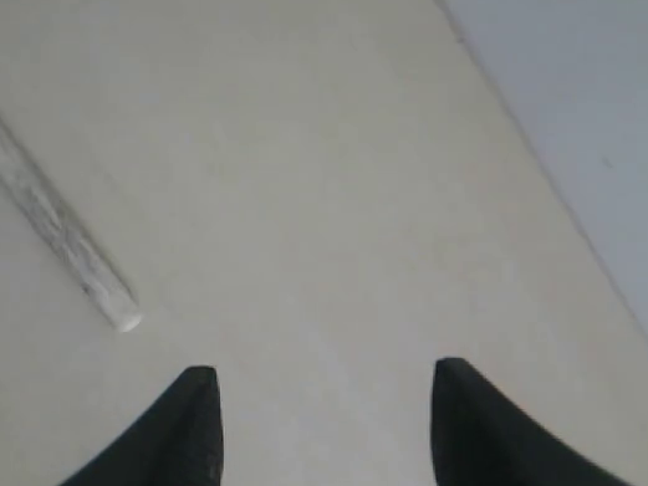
The actual distance between point (362, 121) and point (162, 384) is close to 16.6 cm.
From the look of it, point (455, 197) is 34.5 cm from the camera.
The picture puts point (101, 193) at a depth of 27.4 cm.
From the viewpoint of this photo, point (124, 9) is 28.1 cm away.
